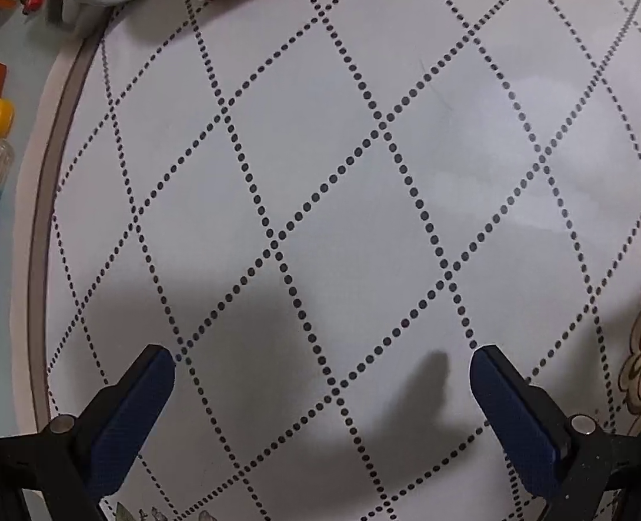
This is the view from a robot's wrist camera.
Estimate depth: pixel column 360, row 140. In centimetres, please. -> 13.5 centimetres
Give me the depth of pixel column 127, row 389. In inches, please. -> 3.2 inches
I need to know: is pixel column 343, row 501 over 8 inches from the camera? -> no
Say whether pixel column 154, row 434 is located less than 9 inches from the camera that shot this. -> yes
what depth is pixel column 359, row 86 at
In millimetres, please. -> 135 millimetres
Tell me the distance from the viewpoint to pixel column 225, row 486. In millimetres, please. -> 149 millimetres
